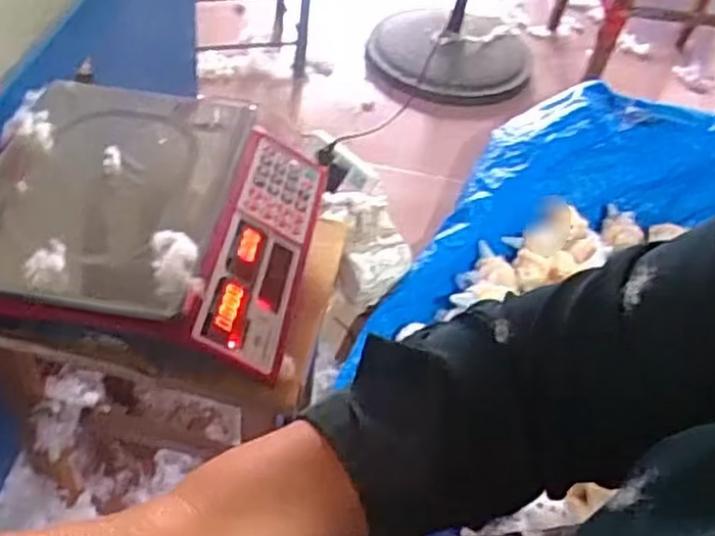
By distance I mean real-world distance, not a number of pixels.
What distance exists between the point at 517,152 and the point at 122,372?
3.440 feet

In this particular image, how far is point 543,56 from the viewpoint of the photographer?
198.0 centimetres

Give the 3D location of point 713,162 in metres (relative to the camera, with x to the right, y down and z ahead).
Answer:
(0.731, -0.217, 1.584)

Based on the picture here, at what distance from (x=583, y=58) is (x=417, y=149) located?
0.655 meters

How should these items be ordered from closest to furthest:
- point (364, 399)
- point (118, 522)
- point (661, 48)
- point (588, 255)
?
point (118, 522), point (364, 399), point (588, 255), point (661, 48)

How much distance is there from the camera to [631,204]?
60.65 inches

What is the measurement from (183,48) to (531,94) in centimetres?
86.1

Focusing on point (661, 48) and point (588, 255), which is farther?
point (661, 48)

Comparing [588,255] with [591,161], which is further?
[591,161]

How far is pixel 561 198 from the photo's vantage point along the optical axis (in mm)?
1513

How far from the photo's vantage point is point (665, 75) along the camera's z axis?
2087mm

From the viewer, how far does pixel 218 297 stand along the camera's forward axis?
0.658 m

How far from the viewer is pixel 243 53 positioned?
178.4 centimetres

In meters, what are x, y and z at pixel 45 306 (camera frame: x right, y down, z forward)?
(-0.264, 0.033, 0.613)

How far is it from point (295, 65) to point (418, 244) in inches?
23.40

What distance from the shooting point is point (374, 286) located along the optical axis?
1293mm

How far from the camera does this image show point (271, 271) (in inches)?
28.15

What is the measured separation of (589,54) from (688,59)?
0.316 m

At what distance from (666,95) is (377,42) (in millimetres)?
843

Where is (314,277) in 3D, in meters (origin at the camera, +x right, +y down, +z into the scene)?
(-0.047, 0.010, 0.800)

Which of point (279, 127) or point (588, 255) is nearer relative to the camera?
point (588, 255)

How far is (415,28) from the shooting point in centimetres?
189.2

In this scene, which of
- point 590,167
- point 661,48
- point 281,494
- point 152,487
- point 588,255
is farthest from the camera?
point 661,48
